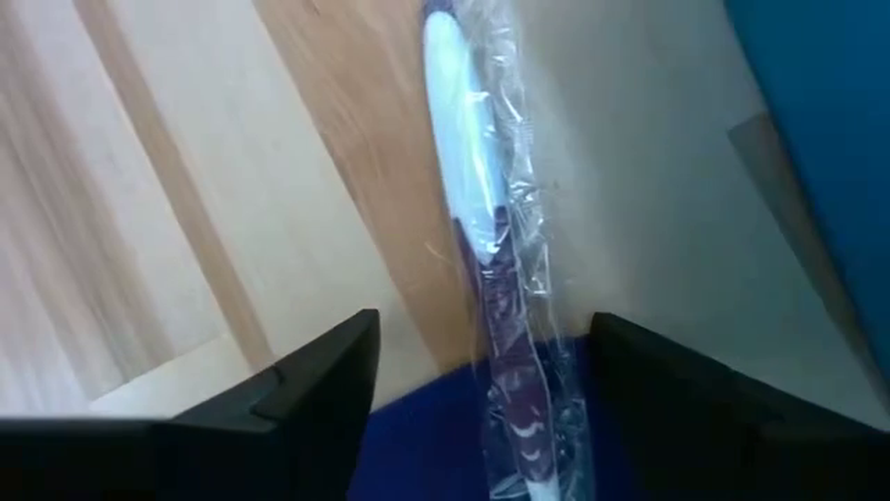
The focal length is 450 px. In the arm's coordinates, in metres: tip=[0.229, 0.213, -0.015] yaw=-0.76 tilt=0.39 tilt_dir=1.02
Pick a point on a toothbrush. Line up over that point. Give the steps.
Toothbrush: at (470, 162)
Going straight down, the gripper lands at: (487, 329)
Error right in the picture: about -0.005 m
Error up in the picture: about 0.040 m
Picture right, in the arm's axes = (cos(yaw), sin(yaw)) = (cos(-0.76), sin(-0.76)) = (0.725, -0.689)
Picture up, in the arm's axes = (-sin(yaw), cos(yaw)) = (0.689, 0.725)
Move = error right * picture right + error up * picture up = -0.005 * (0.725, -0.689) + 0.040 * (0.689, 0.725) = (0.024, 0.032) m
Target = tip + move = (0.229, 0.213) + (0.024, 0.032) = (0.253, 0.245) m
Distance to move = sqrt(0.024^2 + 0.032^2) = 0.040 m
Lined up before the move (within 0.02 m)? 0.040 >= 0.02, so no
